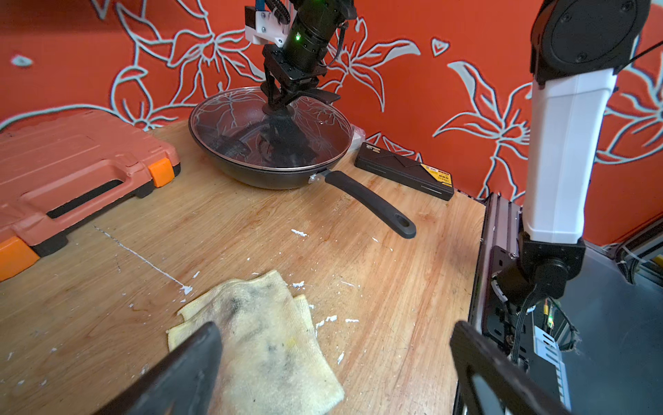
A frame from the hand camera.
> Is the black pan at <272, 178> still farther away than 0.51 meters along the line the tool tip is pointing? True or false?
false
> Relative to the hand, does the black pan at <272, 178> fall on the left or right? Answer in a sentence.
The side of the gripper that the black pan at <272, 178> is on is the left.
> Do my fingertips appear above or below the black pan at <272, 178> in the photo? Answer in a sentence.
In the photo, the fingertips are below the black pan at <272, 178>.
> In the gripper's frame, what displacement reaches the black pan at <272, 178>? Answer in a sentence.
In the end effector's frame, the offset from the fingertips to the black pan at <272, 178> is 0.106 meters left, 0.058 meters down and 0.305 meters forward.
